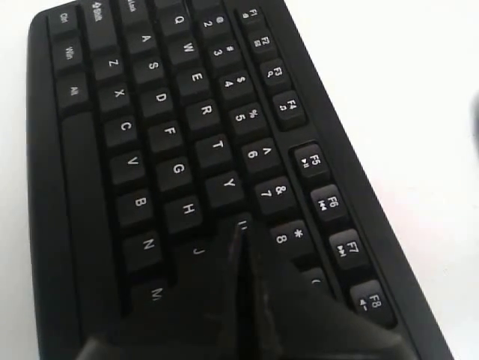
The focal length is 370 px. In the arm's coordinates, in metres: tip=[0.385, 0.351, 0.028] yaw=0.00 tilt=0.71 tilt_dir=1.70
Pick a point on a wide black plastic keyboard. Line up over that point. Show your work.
Wide black plastic keyboard: pixel (161, 139)
Where the gripper would land: (247, 274)
Gap right in the picture: about -0.039 m
Gap up in the picture: about 0.057 m
Picture right, in the arm's axes = (cos(yaw), sin(yaw)) = (cos(0.00), sin(0.00)) = (1.000, 0.000)
Picture up, in the arm's axes = (-sin(yaw), cos(yaw)) = (0.000, 1.000)
Move = gap right * picture right + gap up * picture up = -0.039 * (1.000, 0.000) + 0.057 * (0.000, 1.000) = (-0.039, 0.057) m
New position = tip + move = (0.385, 0.351) + (-0.039, 0.057) = (0.346, 0.408) m
Length of the move = sqrt((-0.039)^2 + 0.057^2) = 0.069 m
Lined up before the move (within 0.02 m)? 0.069 >= 0.02, so no
